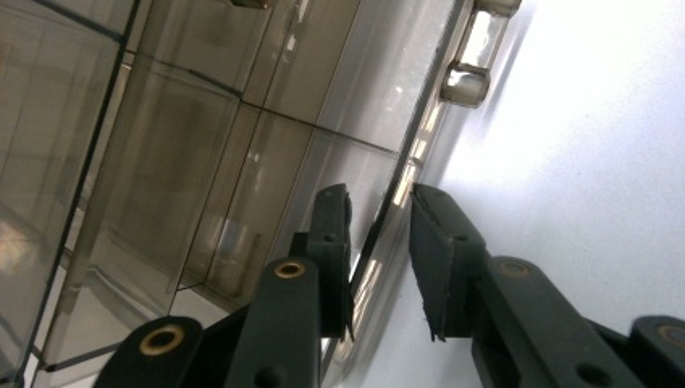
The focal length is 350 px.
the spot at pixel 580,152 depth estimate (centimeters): 10
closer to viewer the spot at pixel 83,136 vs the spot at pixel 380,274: spot at pixel 83,136
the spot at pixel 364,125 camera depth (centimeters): 11
